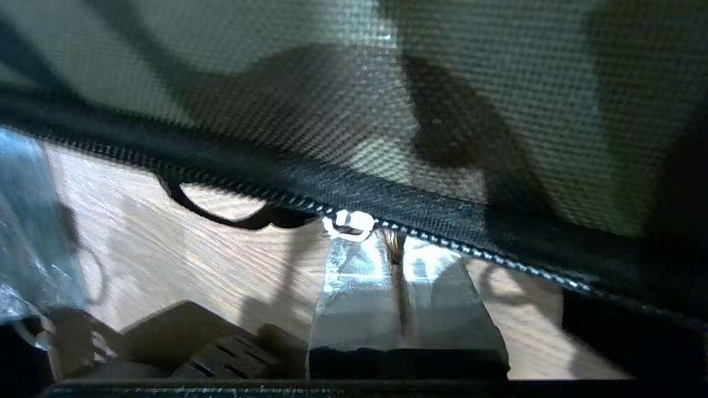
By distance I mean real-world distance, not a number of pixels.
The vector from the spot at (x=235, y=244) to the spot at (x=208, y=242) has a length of 0.035 metres.
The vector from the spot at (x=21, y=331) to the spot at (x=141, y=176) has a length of 0.517 metres.
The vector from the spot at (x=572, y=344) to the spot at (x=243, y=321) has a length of 0.280 metres.
